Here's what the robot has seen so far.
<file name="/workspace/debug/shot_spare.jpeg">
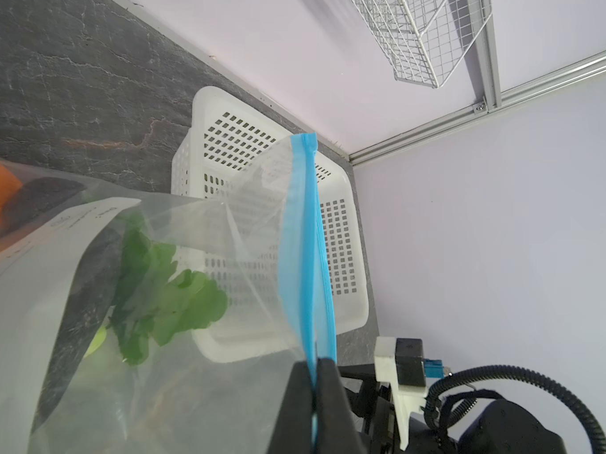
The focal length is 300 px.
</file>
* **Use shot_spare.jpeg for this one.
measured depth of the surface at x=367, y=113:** 0.730 m.
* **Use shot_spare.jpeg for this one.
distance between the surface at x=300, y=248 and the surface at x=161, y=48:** 0.441 m.
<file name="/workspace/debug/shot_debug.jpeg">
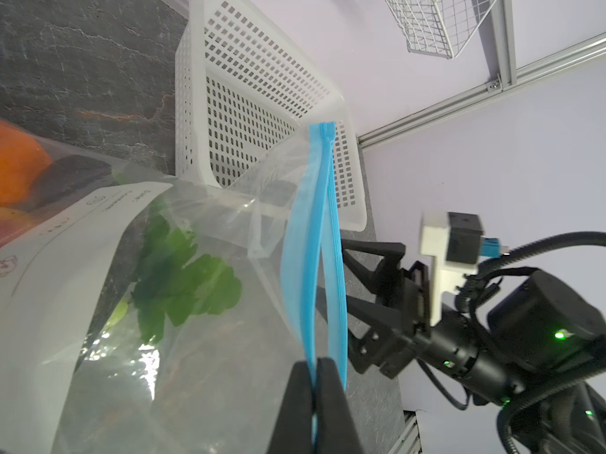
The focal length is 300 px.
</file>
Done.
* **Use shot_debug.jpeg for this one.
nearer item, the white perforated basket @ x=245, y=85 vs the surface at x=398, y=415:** The white perforated basket @ x=245, y=85.
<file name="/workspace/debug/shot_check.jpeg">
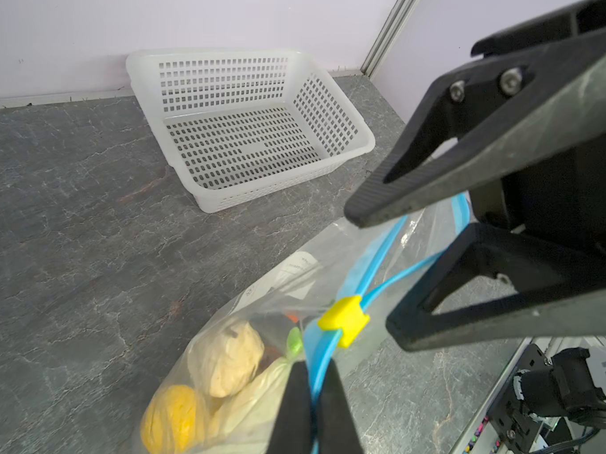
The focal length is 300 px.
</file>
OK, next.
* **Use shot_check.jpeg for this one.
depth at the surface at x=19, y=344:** 0.325 m.
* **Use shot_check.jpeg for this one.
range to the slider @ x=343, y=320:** 0.093 m.
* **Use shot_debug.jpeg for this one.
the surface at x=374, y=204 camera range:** 0.900 m.
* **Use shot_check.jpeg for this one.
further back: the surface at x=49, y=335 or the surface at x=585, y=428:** The surface at x=585, y=428.
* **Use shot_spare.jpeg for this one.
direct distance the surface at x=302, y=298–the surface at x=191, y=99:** 0.428 m.
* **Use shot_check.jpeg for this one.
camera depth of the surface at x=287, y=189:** 0.547 m.
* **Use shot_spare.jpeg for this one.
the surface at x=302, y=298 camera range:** 0.082 m.
